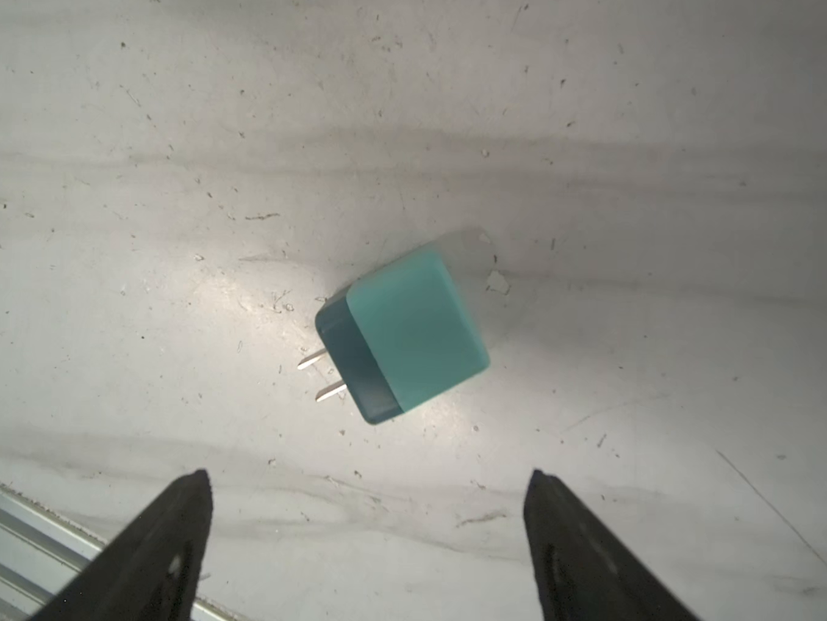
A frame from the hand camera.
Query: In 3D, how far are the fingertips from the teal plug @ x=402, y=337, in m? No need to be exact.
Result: I'd put it at 0.05 m.
